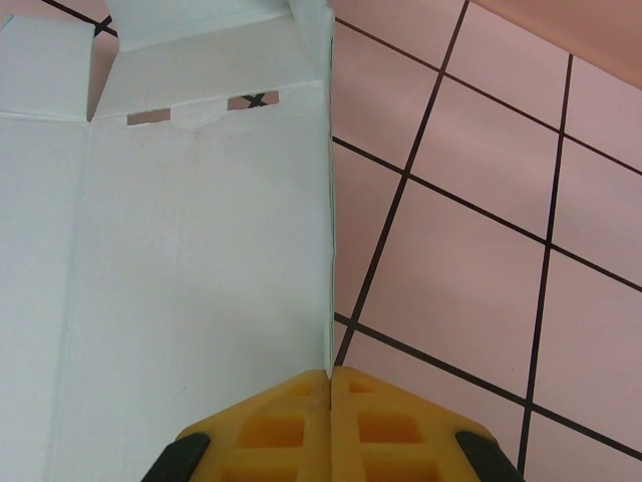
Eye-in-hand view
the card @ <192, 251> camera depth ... 13.5 cm
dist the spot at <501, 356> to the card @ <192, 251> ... 16.7 cm
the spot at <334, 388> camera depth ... 7.8 cm
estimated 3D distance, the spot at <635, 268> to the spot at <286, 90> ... 25.4 cm
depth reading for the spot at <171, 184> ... 14.2 cm
